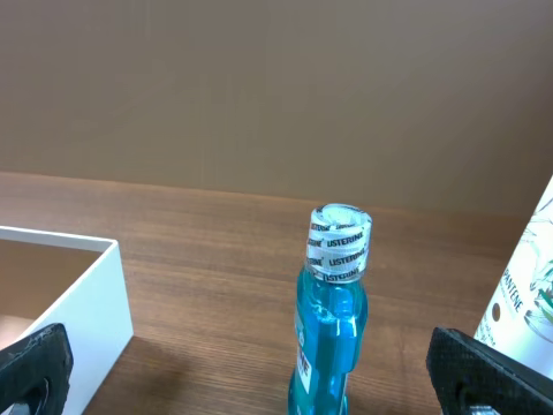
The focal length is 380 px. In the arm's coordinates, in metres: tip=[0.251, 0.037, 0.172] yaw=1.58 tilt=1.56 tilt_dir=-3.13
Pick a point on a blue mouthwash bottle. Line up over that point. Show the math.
Blue mouthwash bottle: at (330, 317)
Where the gripper would land: below the image
Error right in the image ≈ 0.037 m
Error up in the image ≈ 0.072 m
Image right, in the arm's axes = (cos(yaw), sin(yaw)) = (cos(1.58), sin(1.58)) = (-0.009, 1.000)
Image up, in the arm's axes = (-sin(yaw), cos(yaw)) = (-1.000, -0.009)
Move = error right × image right + error up × image up = 0.037 × (-0.009, 1.000) + 0.072 × (-1.000, -0.009) = (-0.072, 0.036) m
New position = tip + move = (0.251, 0.037) + (-0.072, 0.036) = (0.179, 0.073) m
Distance to move = √((-0.072)² + 0.036²) = 0.080 m
Lined up already (within 0.02 m)? 0.080 ≥ 0.02, so no
